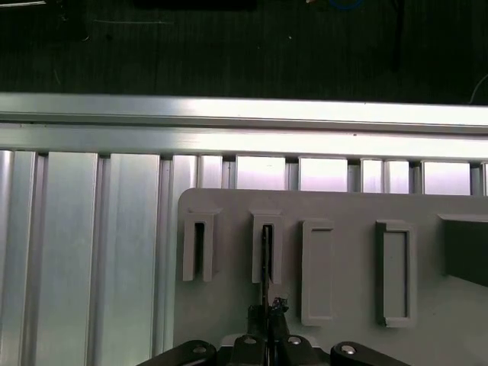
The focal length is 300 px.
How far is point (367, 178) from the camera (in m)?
0.19
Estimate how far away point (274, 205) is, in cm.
18.1
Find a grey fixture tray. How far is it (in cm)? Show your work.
Position in the image: (363, 264)
Edges: (331, 345), (335, 193)
Span in the image = sqrt((335 - 331)^2 + (345 - 193)^2) = 152 px
Actual span ≈ 9.0 cm
Distance = focal length * actual span / span in the image = 300 * 9.0 / 152 = 17.8 cm
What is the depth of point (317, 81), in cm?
100.9
